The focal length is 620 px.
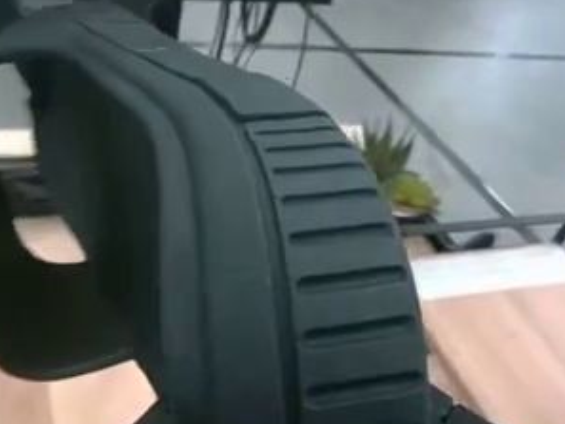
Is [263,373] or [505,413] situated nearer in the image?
[263,373]

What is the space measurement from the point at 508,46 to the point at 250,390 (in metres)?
4.393

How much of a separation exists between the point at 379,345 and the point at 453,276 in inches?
19.12

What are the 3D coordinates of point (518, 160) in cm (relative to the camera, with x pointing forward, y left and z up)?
(293.2, -106.6, 23.0)

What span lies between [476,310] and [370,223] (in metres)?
0.461

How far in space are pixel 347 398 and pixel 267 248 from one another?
0.019 m

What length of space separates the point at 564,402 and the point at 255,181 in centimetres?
44.8

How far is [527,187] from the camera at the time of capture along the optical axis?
2764 millimetres

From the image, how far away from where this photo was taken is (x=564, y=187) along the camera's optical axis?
283.8 cm

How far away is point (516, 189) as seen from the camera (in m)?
2.728

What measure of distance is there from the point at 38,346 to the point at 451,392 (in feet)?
1.113

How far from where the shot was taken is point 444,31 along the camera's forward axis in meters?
4.054

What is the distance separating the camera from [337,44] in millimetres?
3402

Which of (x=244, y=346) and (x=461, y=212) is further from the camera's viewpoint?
(x=461, y=212)

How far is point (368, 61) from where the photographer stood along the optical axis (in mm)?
3418

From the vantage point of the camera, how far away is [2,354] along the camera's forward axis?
0.511ft

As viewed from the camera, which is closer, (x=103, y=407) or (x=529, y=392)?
(x=529, y=392)

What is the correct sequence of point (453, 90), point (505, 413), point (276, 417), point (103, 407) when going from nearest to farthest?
point (276, 417), point (505, 413), point (103, 407), point (453, 90)

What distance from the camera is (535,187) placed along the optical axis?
2.780 meters

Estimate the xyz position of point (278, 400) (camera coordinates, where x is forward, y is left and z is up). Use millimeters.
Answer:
(62, 0, -19)

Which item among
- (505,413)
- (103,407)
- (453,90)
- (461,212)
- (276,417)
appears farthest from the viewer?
(453,90)

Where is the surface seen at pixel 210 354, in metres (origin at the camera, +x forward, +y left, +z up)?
(0.065, 0.008, -0.015)

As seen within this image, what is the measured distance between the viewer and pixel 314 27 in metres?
3.665
